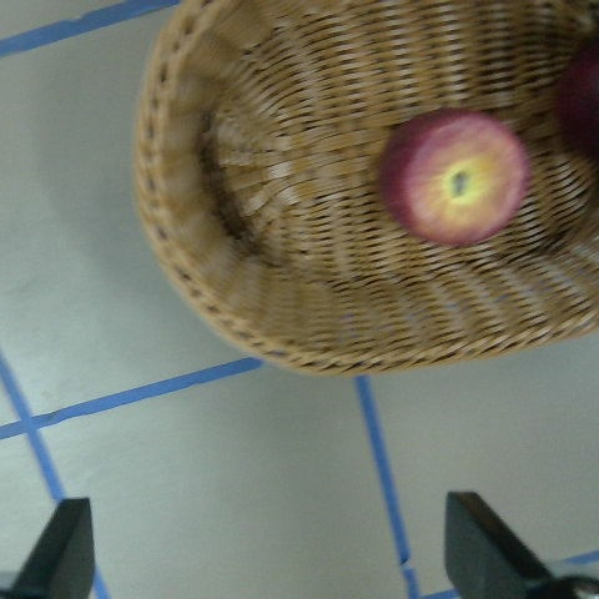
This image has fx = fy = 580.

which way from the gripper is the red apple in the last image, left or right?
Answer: right
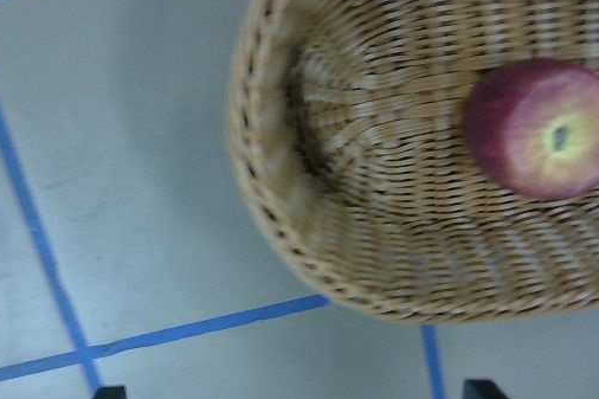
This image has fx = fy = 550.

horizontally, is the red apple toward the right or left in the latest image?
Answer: right
